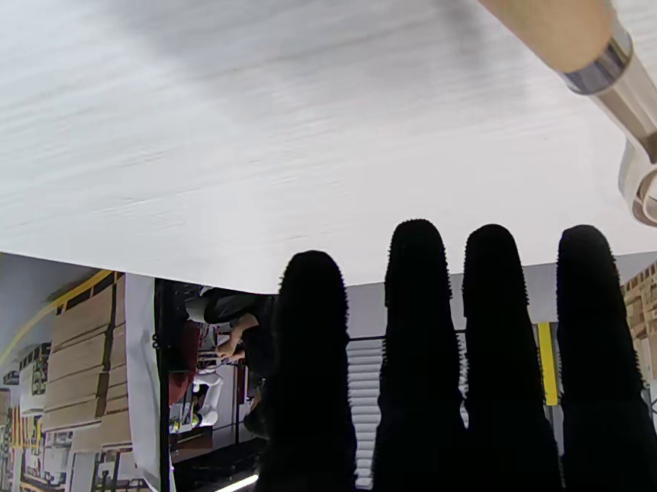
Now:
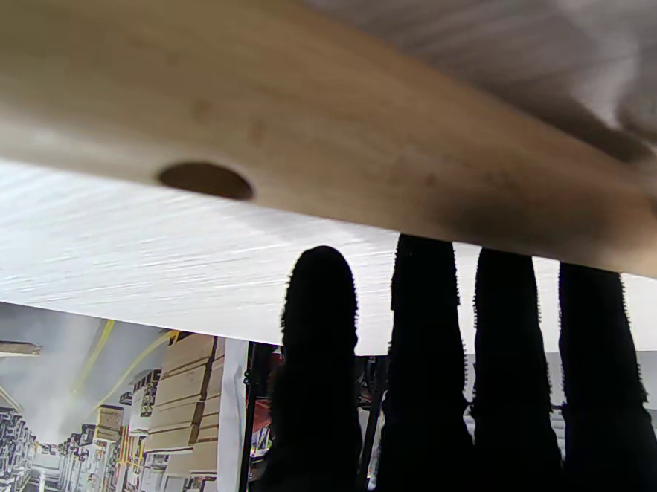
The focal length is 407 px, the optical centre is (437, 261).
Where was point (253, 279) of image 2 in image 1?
[122, 153]
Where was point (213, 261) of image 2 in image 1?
[63, 119]
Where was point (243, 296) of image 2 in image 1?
[119, 189]
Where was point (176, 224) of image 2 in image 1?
out of view
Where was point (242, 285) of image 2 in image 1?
[113, 167]
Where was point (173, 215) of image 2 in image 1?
out of view
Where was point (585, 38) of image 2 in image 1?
out of view
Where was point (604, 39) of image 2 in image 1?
out of view
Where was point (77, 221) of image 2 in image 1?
out of view
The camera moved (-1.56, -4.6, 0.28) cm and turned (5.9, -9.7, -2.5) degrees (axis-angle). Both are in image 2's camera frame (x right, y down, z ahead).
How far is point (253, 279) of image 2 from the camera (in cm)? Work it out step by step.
Same point in image 1: (122, 153)
Lens distortion: small
With the camera's turn undone = (122, 153) rotated by (-5.9, 9.7, 2.5) degrees = (229, 195)
Shift in y = 195 - 279 = -84 px
Pixels from centre = 195 - 261 = -66 px
Depth = (focal length * move down - pixels from centre * move ahead) / shift = (407 * (-4.6) - (-66) * 0.28) / (-84) = (-1872.2 - (-18.48)) / (-84) = -1853.72 / (-84) = 22.1 cm
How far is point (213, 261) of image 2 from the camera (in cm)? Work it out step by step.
Same point in image 1: (63, 119)
Lens distortion: too large to triangulate
Depth by eye ~ 19.0 cm
